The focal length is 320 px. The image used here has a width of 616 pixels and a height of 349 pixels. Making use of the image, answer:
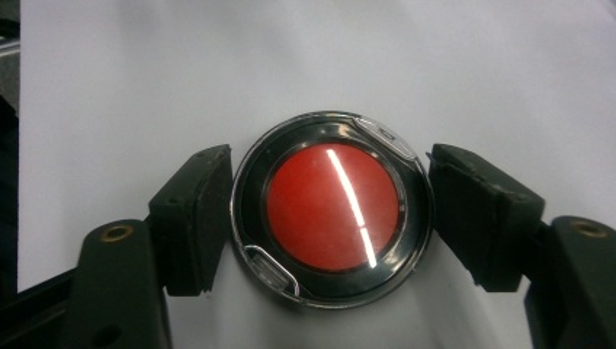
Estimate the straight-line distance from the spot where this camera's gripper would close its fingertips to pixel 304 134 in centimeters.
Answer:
2.8

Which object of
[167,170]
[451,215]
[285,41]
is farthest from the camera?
[285,41]

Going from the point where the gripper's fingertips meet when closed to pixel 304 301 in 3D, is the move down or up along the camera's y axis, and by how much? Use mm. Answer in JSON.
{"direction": "down", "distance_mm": 26}

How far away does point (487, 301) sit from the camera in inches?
3.64

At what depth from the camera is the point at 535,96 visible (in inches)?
4.68

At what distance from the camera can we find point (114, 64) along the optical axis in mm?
125

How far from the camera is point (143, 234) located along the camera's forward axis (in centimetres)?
6.3

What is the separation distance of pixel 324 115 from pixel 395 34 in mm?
62

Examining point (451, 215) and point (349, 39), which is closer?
point (451, 215)

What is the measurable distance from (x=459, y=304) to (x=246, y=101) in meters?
0.098

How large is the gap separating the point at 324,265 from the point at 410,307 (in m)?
0.031

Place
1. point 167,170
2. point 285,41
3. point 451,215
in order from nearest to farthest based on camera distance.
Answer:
point 451,215, point 167,170, point 285,41

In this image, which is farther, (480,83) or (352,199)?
(480,83)

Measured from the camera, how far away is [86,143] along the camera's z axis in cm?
11.2

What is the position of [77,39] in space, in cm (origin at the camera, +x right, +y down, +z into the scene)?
(-9.5, -5.6, 13.0)

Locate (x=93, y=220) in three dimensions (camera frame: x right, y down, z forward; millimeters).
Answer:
(-70, 15, 102)

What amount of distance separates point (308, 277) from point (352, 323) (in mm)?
23

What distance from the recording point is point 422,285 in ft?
0.310

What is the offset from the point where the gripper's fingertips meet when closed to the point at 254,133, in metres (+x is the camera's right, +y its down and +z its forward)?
(-0.028, -0.021, 0.001)

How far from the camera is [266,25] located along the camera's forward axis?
5.21 inches

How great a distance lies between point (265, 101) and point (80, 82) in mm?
73

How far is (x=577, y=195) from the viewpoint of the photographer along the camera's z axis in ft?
0.343

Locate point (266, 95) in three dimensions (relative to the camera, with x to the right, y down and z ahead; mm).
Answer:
(-15, -30, 120)

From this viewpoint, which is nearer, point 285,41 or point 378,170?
point 378,170

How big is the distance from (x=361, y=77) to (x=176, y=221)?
0.089 m

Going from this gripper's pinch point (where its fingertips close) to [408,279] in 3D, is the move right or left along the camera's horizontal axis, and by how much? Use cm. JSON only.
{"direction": "right", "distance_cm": 2.2}

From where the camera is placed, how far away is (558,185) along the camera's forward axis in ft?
0.347
